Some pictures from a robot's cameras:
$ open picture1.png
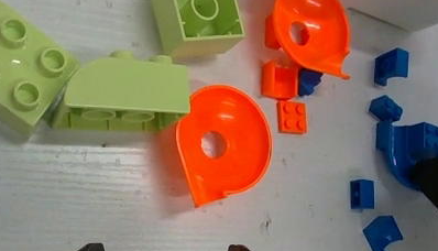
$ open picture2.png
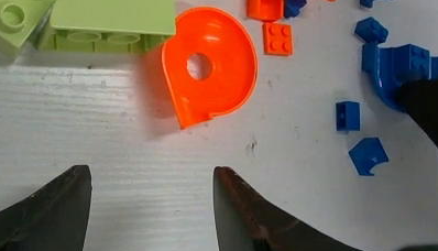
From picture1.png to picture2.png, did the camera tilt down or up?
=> down
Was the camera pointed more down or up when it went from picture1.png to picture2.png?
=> down
